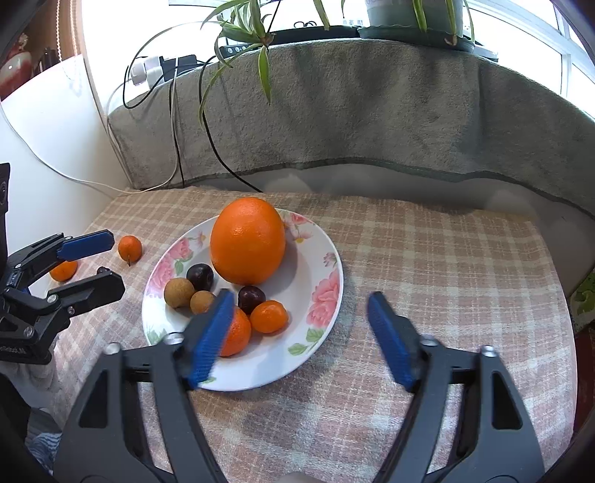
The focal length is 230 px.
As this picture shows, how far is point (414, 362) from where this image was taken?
0.205 ft

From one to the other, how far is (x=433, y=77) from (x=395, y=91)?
0.153 ft

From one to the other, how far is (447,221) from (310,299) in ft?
0.621

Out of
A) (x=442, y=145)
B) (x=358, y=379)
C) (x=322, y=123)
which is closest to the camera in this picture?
(x=358, y=379)

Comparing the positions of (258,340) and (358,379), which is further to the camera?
(258,340)

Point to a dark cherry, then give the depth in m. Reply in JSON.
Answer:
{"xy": [104, 270], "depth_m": 0.096}

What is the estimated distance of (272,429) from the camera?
0.369ft

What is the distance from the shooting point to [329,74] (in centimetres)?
20.4

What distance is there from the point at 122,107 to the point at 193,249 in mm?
365

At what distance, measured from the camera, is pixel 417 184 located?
0.258 metres

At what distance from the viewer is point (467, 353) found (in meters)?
0.060

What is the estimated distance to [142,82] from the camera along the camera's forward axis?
273 millimetres

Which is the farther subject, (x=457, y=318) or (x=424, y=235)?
(x=424, y=235)

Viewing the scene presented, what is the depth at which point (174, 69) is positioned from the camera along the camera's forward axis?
0.794 feet

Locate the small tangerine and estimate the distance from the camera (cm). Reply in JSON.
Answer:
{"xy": [269, 316], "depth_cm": 15.7}

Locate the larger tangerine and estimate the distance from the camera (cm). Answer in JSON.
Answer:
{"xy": [235, 332], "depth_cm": 14.2}

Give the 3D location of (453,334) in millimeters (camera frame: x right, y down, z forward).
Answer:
(124, 80, 140)

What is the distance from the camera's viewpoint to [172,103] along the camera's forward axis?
0.265 m

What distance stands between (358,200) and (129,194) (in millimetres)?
487

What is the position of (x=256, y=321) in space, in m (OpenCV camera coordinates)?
(-0.031, 0.063, 0.157)
